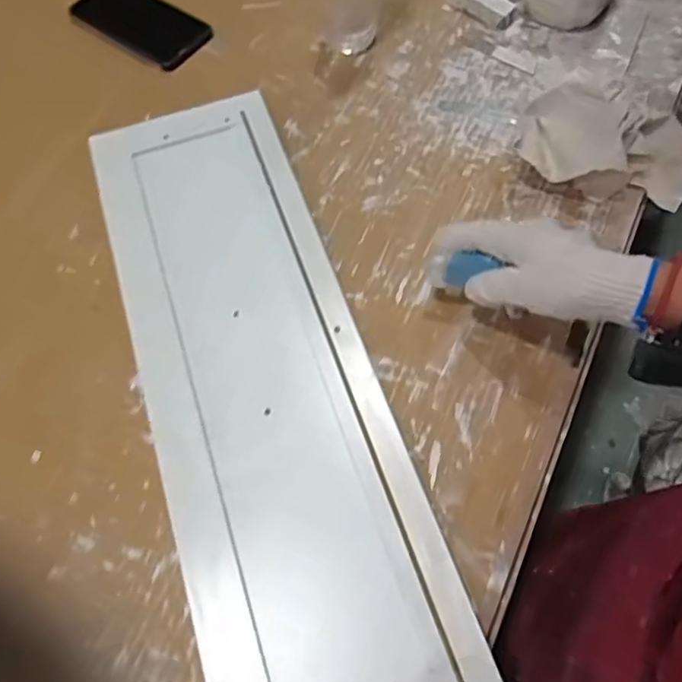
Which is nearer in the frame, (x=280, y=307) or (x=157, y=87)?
(x=280, y=307)

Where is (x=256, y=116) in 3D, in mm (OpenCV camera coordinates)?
(-84, -224, 595)

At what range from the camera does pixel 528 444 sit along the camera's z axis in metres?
0.440

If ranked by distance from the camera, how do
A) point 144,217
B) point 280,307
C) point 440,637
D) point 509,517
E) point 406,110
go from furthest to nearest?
1. point 406,110
2. point 144,217
3. point 280,307
4. point 509,517
5. point 440,637

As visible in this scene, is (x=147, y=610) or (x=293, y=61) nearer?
(x=147, y=610)

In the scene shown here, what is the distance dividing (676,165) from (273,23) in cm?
46.3

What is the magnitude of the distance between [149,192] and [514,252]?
0.348 m

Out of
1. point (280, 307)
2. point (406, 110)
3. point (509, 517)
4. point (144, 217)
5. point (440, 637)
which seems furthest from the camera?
point (406, 110)

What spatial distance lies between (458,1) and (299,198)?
1.065 ft

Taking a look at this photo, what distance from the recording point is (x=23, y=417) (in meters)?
0.474

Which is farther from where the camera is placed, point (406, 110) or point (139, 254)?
point (406, 110)

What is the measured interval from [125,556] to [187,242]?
27.2 centimetres

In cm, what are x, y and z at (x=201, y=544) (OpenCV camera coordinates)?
(-9.9, 14.5, 40.7)

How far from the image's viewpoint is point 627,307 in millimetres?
379

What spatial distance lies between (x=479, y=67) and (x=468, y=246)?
0.291 m

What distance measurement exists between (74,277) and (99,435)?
0.515 feet

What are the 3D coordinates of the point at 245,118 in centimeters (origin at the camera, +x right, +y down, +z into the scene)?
(-9.6, -22.4, 59.7)

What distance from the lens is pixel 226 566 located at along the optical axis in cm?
39.8

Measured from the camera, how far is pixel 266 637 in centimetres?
37.9

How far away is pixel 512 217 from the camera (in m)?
0.533

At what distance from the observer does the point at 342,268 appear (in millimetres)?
516

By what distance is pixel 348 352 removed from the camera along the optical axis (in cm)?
47.1

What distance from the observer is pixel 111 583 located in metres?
0.410
